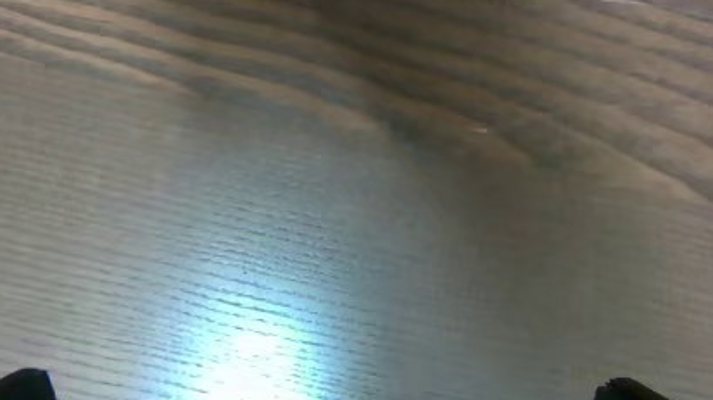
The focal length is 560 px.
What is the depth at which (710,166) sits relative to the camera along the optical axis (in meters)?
0.239

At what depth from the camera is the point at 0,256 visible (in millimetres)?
216

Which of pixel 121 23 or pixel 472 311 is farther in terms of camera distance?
pixel 472 311

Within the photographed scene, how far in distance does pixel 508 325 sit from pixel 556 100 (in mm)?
95

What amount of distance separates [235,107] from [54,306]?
11.0 cm

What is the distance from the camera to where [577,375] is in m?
0.245

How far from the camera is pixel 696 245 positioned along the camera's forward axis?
0.243m

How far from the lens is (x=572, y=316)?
0.792 feet

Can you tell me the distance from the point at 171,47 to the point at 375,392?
0.536 feet

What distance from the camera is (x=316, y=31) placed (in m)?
0.217

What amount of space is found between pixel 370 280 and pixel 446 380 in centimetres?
5.5

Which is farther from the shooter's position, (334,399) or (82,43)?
(334,399)

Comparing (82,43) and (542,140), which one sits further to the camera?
(542,140)

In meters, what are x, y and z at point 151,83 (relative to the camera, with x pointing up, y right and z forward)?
(0.045, -0.080, 0.214)

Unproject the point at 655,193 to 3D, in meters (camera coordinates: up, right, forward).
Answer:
(0.002, 0.123, 0.238)

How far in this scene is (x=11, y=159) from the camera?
21.2 cm

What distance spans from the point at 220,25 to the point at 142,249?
0.308 feet

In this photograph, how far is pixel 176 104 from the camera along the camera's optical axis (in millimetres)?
216

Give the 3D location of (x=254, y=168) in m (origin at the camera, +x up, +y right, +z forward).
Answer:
(0.013, -0.041, 0.222)

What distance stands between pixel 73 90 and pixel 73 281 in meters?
0.077

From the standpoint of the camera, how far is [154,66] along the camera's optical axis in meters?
0.213
